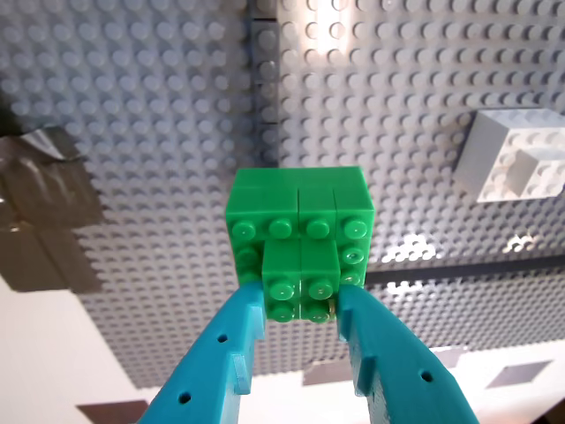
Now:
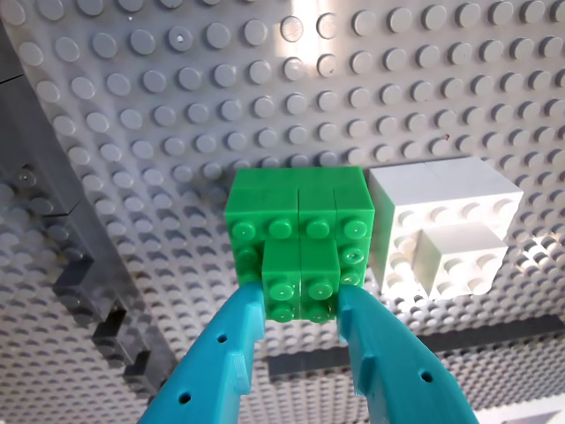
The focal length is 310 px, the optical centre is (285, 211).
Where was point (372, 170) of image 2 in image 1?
[480, 111]
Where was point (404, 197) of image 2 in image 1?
[511, 125]
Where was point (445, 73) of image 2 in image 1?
[540, 45]
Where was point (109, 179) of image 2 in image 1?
[297, 103]
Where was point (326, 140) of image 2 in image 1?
[455, 84]
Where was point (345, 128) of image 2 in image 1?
[469, 77]
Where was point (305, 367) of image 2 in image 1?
[381, 282]
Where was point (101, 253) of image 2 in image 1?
[278, 161]
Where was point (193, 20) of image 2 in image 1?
out of view
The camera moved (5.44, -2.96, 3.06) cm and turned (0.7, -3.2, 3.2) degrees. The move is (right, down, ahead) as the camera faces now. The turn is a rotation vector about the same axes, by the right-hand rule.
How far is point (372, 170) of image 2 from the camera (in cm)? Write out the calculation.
Match in image 1: (480, 111)
Lens distortion: small
Corrected for the turn = (480, 111) rotated by (-0.7, 3.2, -3.2) degrees = (498, 100)
Disparity in x = 498 − 372 = 126 px
Pixels from centre = 498 − 285 = 213 px
Depth = (focal length × move right − pixels from centre × move ahead) / disparity = (310 × 5.44 − 213 × 3.06) / 126 = (1686.4 − 651.78) / 126 = 1034.62 / 126 = 8.2 cm
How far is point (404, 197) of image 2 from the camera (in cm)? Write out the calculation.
Match in image 1: (511, 125)
Lens distortion: small
Corrected for the turn = (511, 125) rotated by (-0.7, 3.2, -3.2) degrees = (532, 112)
Disparity in x = 532 − 404 = 128 px
Pixels from centre = 532 − 285 = 247 px
Depth = (focal length × move right − pixels from centre × move ahead) / disparity = (310 × 5.44 − 247 × 3.06) / 128 = (1686.4 − 755.82) / 128 = 930.58 / 128 = 7.3 cm
